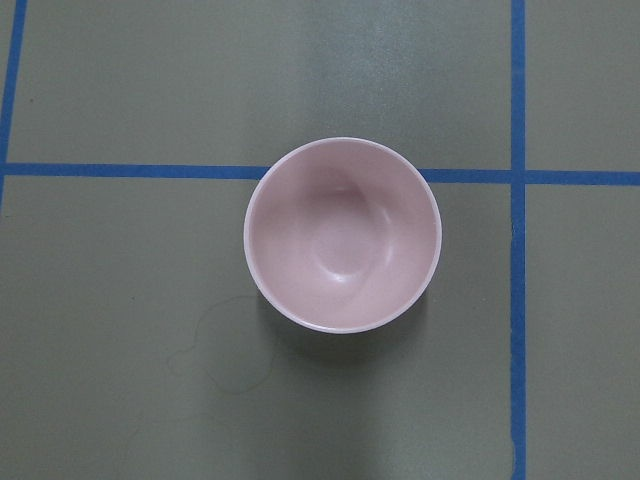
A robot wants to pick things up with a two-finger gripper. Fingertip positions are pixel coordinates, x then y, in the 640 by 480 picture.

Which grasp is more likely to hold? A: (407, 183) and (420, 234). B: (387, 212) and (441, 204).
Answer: B

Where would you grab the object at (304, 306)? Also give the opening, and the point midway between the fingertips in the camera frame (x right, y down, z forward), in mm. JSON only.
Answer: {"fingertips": [[380, 222], [442, 196]], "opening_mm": 45, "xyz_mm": [62, -20, 313]}

